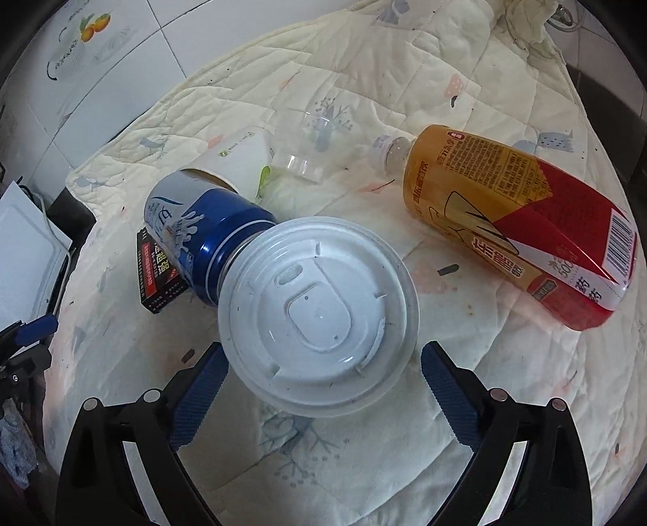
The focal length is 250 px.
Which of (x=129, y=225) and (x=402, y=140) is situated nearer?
(x=402, y=140)

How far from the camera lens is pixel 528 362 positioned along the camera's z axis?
96 mm

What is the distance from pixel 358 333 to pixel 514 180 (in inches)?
4.36

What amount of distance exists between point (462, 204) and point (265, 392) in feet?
0.43

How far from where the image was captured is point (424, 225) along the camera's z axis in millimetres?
156

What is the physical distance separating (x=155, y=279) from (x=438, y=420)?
0.21 metres

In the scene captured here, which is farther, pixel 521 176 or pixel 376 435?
pixel 376 435

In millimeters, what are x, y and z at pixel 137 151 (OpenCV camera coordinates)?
(-273, -184, 257)

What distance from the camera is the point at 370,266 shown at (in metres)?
0.13

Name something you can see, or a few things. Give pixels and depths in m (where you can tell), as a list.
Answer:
- clear plastic cup [303,146]
- white plastic lid [320,316]: 0.124 m

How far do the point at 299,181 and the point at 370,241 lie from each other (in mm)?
116

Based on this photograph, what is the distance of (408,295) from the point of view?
123mm

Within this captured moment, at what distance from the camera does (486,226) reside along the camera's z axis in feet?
0.32

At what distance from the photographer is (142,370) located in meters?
0.15

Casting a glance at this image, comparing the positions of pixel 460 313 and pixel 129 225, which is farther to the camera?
pixel 129 225

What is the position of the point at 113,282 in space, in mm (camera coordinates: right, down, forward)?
(-248, 8, 217)

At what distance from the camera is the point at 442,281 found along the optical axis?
13.5cm

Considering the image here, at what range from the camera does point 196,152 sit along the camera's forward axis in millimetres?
270
